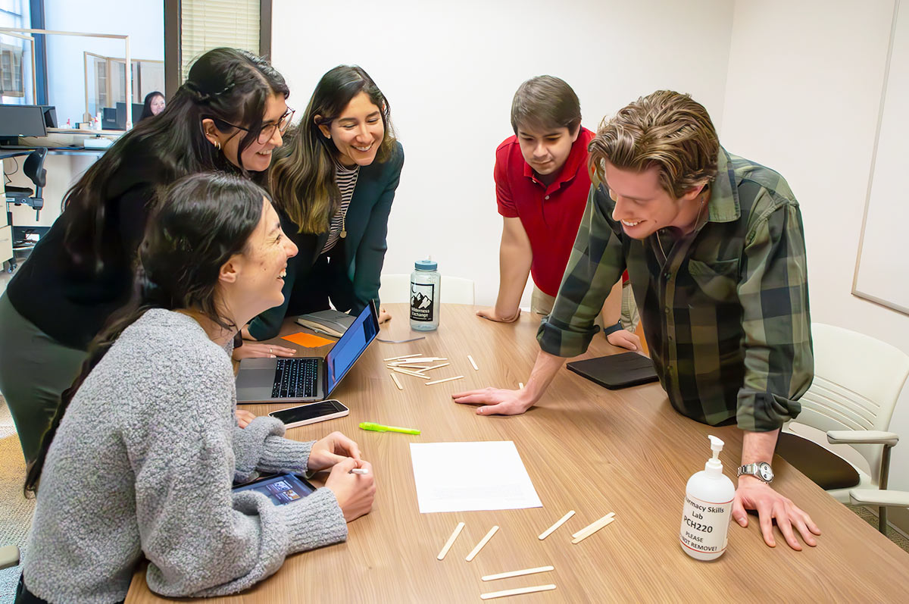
Prompt: What's the depth of the black notebook at <616, 370> in this frame? (in meters) Number only.
Response: 2.21

Prompt: wondering how long the eyeglasses is
(in meters) Number only.
Response: 0.15

Prompt: I'd like to know the width of the hand sanitizer bottle at <707, 508>. (in meters) Number only.
Response: 0.07

Prompt: Measure the smartphone on table for me, longest side. (in meters) Number only.
Response: 0.16

Prompt: From where the camera stands, is the laptop computer or the hand sanitizer bottle at <707, 508> closer?
Response: hand sanitizer bottle

Prompt: Sanity check: how long is the laptop computer really? (in meters) Number only.
Response: 0.34

